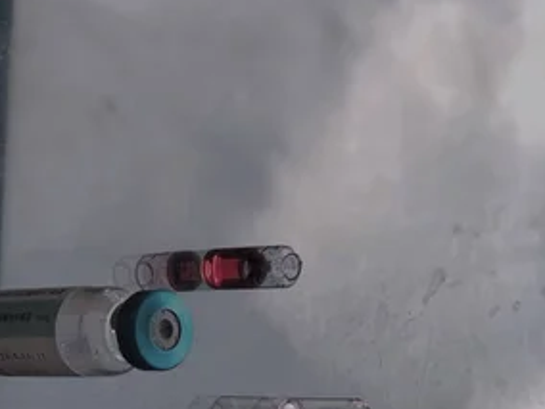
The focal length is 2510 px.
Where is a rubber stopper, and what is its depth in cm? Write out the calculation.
Location: (154, 331)
Edges: (150, 290), (160, 371)
Apparent span = sqrt((160 - 150)**2 + (371 - 290)**2) = 82 px
Physical span ~ 2.0 cm
Depth = focal length * physical span / apparent span = 2510 * 2.0 / 82 = 61.2 cm
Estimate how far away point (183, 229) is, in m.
0.71
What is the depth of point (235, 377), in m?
0.73
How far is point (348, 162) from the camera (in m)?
0.76
